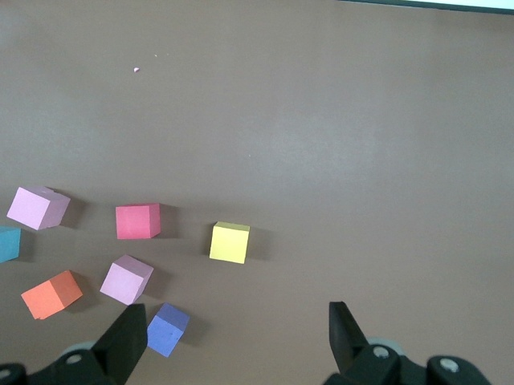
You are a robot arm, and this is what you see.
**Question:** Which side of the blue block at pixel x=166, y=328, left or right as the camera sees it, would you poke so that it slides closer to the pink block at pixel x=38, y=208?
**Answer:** Right.

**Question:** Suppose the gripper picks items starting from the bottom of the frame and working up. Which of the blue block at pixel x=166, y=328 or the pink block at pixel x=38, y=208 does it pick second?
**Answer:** The pink block.

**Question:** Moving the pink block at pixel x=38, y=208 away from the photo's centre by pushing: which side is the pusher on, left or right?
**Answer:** Right.

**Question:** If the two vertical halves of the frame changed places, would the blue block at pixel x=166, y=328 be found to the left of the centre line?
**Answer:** No.

